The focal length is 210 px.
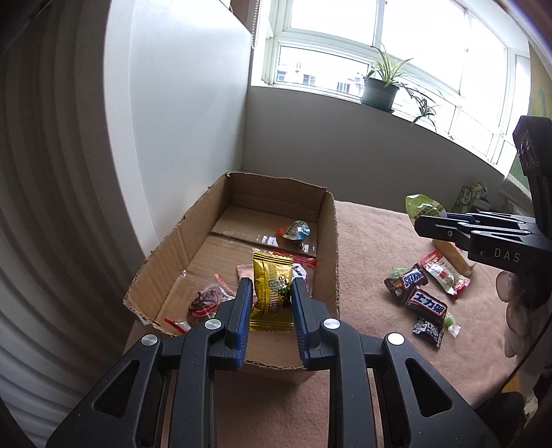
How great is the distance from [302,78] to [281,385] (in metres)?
1.614

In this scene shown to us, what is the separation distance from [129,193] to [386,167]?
90.2 centimetres

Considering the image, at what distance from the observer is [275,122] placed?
71.6 centimetres

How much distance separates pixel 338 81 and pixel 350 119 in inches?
33.08

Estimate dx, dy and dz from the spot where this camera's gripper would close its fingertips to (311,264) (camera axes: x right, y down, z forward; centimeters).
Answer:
(5.1, 1.2, 13.9)

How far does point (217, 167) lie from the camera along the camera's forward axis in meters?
0.489

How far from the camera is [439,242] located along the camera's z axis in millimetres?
328

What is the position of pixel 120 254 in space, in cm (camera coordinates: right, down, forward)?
(-18.3, 3.2, 20.8)

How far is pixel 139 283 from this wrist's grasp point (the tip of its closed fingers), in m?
0.120

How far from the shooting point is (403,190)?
833 millimetres

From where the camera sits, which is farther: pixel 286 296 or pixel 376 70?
pixel 376 70

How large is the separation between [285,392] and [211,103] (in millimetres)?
464

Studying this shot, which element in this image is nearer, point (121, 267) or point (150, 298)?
point (150, 298)

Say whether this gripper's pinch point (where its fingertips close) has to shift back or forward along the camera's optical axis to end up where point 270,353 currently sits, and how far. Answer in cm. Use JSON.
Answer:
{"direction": "forward", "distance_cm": 4.6}

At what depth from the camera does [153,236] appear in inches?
8.82

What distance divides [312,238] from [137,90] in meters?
0.293

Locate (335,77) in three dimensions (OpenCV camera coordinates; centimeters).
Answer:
(45.2, -107.6, 117.5)

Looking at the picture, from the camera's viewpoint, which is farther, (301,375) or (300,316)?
(301,375)

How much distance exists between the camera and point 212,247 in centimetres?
27.8

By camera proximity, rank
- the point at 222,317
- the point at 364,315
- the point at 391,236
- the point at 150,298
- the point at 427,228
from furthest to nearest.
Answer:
the point at 391,236 → the point at 364,315 → the point at 150,298 → the point at 427,228 → the point at 222,317

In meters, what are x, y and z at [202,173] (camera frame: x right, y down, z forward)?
(-0.136, -0.108, 0.393)

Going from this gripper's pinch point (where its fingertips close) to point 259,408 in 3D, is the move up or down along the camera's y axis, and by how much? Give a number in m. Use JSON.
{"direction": "down", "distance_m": 0.121}

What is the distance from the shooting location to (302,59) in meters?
1.119

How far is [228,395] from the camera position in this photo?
0.142 meters

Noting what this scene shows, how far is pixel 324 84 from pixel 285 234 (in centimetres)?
142.9

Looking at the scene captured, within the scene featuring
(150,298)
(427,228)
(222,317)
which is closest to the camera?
(222,317)

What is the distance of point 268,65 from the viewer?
1.109 m
